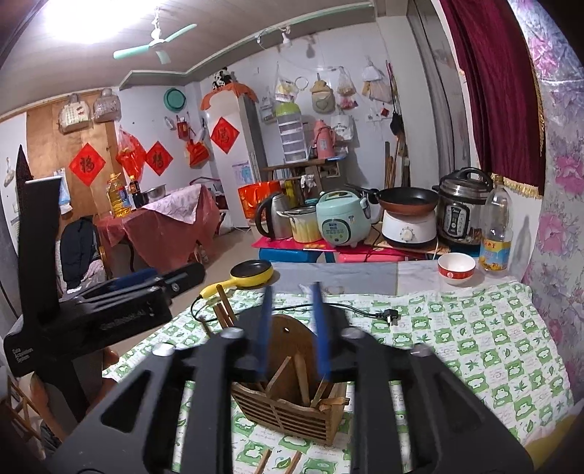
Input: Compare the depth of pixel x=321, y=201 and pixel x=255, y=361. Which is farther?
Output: pixel x=321, y=201
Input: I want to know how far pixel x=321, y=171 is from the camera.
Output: 83 inches
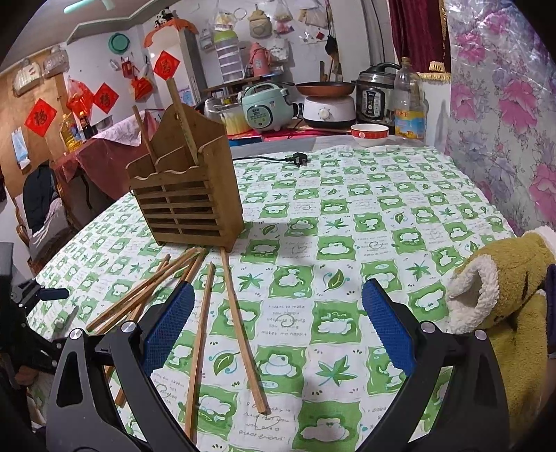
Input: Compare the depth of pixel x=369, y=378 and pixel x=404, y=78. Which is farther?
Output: pixel x=404, y=78
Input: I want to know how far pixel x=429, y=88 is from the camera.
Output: 22 inches
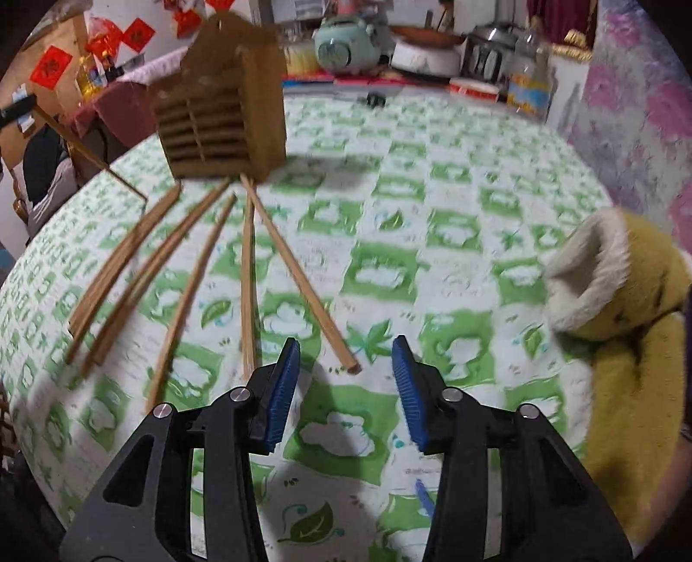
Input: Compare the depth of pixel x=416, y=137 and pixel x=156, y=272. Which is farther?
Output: pixel x=416, y=137
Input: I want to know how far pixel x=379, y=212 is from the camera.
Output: 8 inches
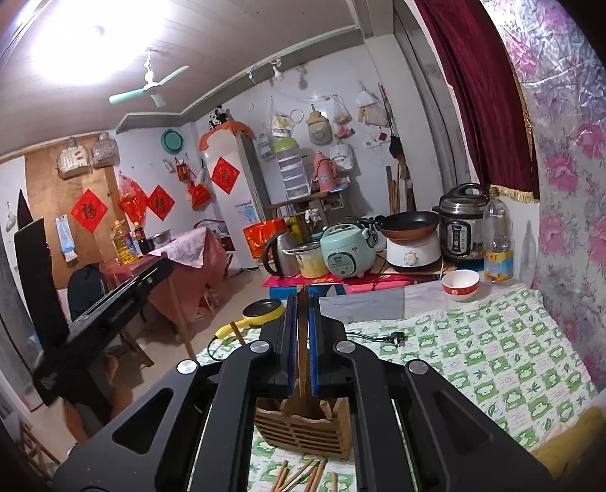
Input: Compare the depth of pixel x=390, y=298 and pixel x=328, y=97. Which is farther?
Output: pixel x=328, y=97
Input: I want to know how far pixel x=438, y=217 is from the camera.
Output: 31 inches
